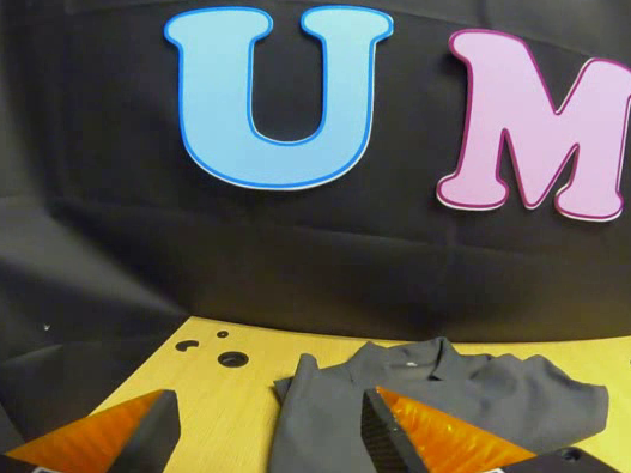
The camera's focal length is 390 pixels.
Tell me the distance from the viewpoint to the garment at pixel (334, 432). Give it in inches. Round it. It's roughly 18 in from the lens.
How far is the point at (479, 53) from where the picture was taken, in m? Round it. Estimated at 0.46 m.
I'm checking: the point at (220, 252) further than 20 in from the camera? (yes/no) Yes
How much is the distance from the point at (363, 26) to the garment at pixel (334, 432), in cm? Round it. My estimate is 63 cm.
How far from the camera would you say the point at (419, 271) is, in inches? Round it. It's about 25 in away.
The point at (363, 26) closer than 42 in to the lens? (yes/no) Yes
